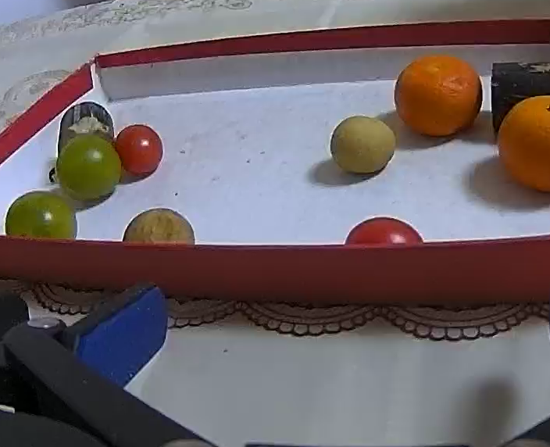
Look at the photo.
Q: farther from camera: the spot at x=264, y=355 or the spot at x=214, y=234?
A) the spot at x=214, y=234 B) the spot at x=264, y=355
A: A
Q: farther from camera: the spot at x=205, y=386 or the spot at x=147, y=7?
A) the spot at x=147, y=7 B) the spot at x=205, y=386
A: A
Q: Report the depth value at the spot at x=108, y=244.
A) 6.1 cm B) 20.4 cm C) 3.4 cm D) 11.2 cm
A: B
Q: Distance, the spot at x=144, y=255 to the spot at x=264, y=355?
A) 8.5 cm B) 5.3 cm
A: B
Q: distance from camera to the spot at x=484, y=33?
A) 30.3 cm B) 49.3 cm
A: A
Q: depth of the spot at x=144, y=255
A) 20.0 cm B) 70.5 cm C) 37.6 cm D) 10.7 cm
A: A
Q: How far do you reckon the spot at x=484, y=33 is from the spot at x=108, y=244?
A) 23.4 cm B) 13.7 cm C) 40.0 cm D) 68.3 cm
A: A
